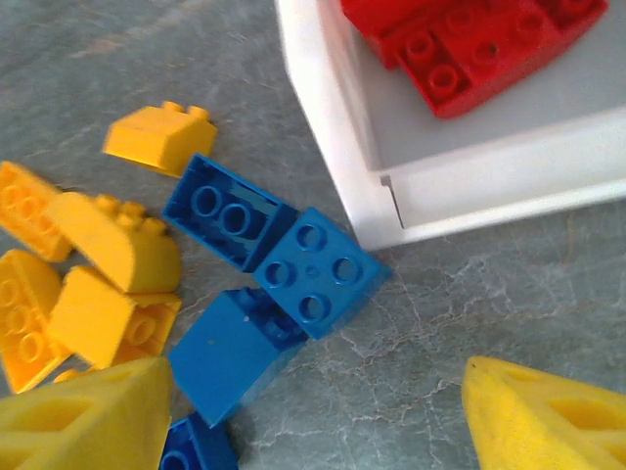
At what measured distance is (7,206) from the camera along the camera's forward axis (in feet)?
0.688

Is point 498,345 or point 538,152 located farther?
point 498,345

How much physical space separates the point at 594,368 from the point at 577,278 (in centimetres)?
3.1

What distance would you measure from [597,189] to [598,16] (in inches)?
2.51

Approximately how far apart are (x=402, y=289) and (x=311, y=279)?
47mm

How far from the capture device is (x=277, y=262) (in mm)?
126

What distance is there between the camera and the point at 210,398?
13.8cm

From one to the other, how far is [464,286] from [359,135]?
76mm

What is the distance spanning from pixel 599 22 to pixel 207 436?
218mm

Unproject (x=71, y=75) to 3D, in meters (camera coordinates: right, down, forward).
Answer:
(-0.145, -0.092, 0.224)

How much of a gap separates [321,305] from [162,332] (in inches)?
3.88

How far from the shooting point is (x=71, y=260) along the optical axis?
0.205 m

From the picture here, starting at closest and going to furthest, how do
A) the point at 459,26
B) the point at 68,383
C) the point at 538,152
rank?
the point at 68,383, the point at 538,152, the point at 459,26

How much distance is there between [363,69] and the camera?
169 millimetres

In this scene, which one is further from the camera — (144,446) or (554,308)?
(554,308)

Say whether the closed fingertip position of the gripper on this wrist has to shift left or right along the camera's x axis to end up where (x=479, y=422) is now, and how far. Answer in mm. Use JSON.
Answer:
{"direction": "right", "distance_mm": 36}

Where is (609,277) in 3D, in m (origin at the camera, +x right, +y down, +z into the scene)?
(0.102, 0.016, 0.132)

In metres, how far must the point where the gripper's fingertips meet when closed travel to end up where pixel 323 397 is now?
0.072

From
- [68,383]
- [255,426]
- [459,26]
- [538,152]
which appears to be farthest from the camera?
[255,426]

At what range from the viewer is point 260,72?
0.607ft

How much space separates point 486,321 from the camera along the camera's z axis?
0.466 feet

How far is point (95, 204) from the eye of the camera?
168 mm

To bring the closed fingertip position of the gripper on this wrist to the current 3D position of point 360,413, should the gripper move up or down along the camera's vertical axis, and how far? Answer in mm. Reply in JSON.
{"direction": "down", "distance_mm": 37}

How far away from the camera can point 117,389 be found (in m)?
0.073

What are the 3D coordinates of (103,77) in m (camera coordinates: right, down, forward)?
(-0.122, -0.088, 0.216)

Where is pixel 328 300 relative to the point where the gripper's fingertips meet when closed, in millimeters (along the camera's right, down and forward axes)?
(3, -14, 28)
